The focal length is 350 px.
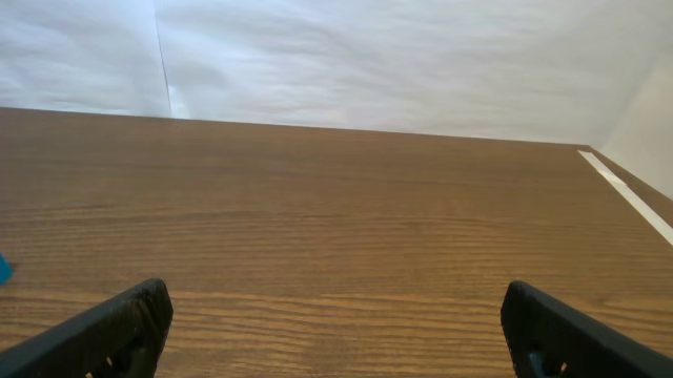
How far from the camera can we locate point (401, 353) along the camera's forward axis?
27.1 cm

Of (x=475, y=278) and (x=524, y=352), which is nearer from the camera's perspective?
(x=524, y=352)

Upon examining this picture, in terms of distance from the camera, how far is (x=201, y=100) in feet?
1.949

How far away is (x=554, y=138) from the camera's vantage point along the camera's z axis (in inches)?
26.42

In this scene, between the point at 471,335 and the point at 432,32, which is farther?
the point at 432,32

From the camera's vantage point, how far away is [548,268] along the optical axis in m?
0.372

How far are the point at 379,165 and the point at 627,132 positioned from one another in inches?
19.20

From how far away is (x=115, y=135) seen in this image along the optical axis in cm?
53.6

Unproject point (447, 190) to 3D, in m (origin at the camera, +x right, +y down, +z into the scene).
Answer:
(0.160, -0.003, 0.488)

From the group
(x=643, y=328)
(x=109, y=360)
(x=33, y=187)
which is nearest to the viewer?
(x=109, y=360)

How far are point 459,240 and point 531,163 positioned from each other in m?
0.297

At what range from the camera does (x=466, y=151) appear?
0.604 m

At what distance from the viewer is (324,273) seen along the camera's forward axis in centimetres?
33.7

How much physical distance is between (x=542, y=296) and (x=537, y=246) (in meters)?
0.371

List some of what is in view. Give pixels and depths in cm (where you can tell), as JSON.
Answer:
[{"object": "blue cube", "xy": [4, 269]}, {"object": "white wall", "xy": [367, 53], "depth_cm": 56.1}]

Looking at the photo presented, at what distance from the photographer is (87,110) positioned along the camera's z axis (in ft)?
1.954

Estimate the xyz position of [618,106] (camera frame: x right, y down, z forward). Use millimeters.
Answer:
(531, -161, 638)

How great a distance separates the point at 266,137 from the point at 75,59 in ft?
1.068
